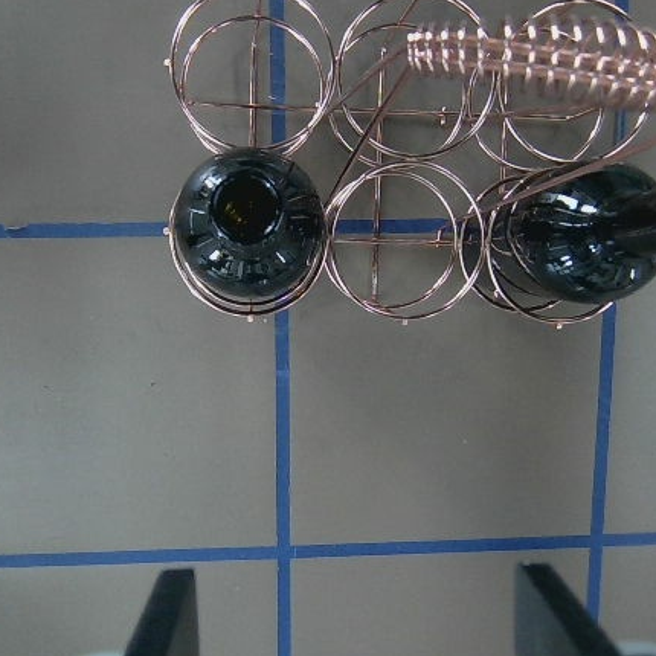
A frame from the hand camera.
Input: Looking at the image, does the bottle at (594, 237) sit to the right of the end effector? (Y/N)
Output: Y.
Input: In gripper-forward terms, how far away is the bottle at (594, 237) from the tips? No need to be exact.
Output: Roughly 17 centimetres ahead of the tips.
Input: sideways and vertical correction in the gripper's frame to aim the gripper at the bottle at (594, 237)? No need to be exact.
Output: The gripper should go 12 centimetres to the right and 9 centimetres up.
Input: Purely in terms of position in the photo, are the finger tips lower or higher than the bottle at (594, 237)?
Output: In the photo, the finger tips appear lower than the bottle at (594, 237).
